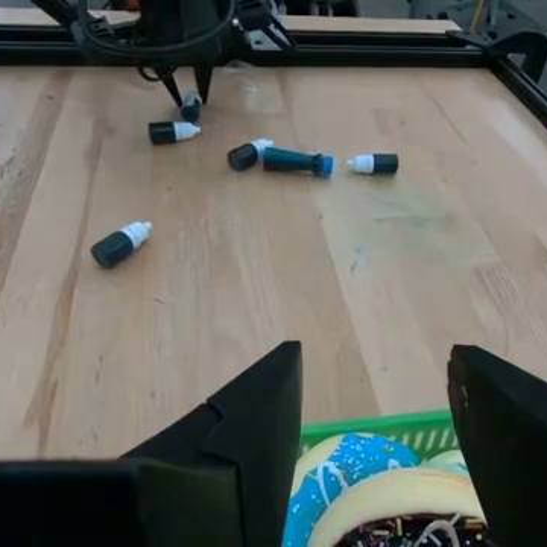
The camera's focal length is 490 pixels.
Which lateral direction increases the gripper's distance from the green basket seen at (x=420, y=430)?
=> Left
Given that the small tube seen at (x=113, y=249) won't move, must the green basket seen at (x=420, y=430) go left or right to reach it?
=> Left
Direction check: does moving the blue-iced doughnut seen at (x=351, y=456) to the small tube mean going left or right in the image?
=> Left
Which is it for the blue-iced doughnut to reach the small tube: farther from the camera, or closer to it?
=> Farther
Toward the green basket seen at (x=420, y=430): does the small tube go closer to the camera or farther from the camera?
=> Closer
